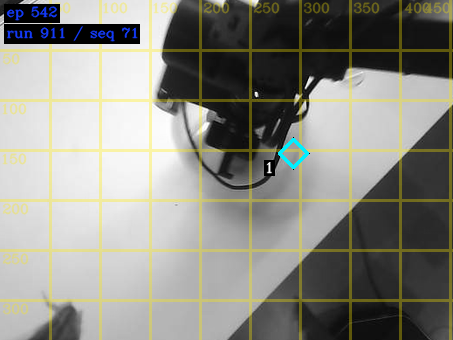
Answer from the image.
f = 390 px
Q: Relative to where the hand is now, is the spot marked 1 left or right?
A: Right
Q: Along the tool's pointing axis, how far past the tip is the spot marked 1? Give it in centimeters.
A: 39.6 centimetres
